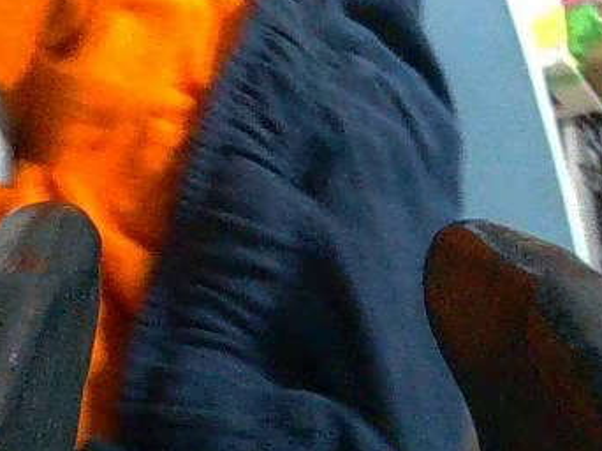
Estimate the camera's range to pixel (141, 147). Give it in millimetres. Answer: 199 mm.
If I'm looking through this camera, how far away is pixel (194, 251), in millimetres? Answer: 197 mm.
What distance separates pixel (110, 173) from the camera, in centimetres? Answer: 19.4 cm.
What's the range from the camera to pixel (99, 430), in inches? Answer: 6.8 in.
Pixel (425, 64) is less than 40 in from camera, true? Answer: Yes.
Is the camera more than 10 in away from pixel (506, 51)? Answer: Yes.
